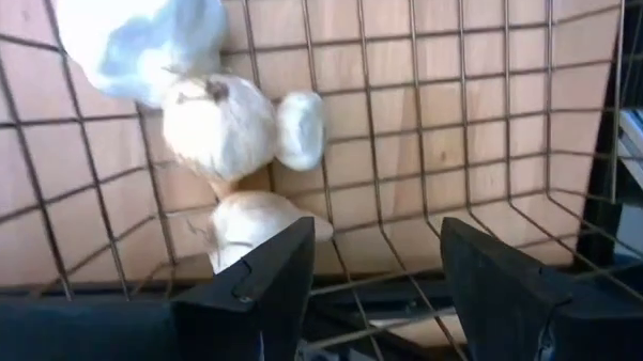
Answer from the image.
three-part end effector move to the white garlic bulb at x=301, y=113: 26 mm left, 27 mm up, 57 mm forward
